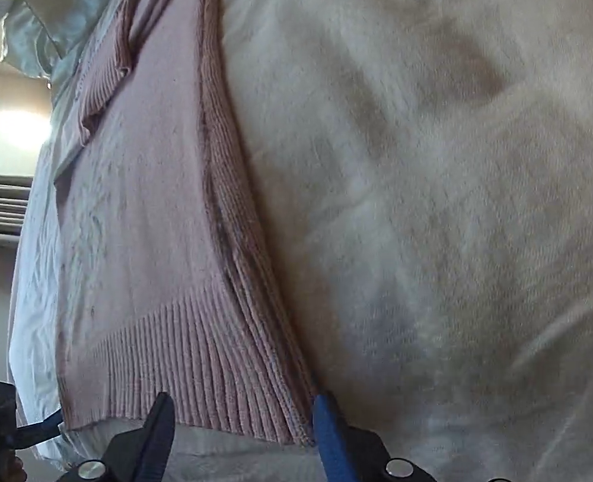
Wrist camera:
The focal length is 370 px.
Question: Could you estimate how far point (392,377) is from the camera in mm? Answer in JSON.
Answer: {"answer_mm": 128}

Question: which one closer to camera, point (10,263) or point (338,381)? Answer in JSON.
Answer: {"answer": "point (338,381)"}

Question: How far into the scene is point (512,425), counting from the camera in mm? Answer in JSON.
Answer: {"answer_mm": 95}

Question: So how far away from us is point (420,336) in this picture in mm? Answer in JSON.
Answer: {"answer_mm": 123}

